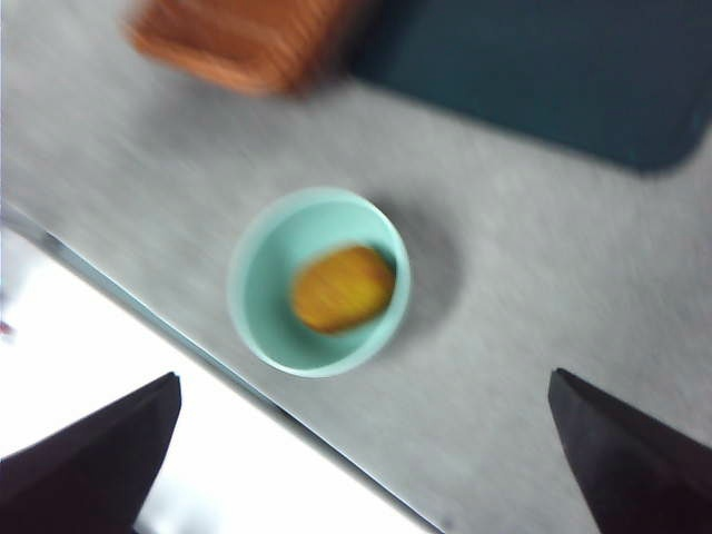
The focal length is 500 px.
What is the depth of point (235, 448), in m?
0.37
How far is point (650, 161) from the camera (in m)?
0.31
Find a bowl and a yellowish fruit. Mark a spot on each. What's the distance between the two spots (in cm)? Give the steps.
Bowl: pixel (258, 279), depth ≈ 34.4 cm
Yellowish fruit: pixel (343, 287), depth ≈ 31.7 cm
Offset in the image plane ≈ 5.9 cm
Depth offset = 34.4 - 31.7 = 2.7 cm
Straight-line distance = √(offset in the image plane² + depth offset²) = √(5.9² + 2.7²) = 6.5 cm
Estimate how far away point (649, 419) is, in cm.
9.4
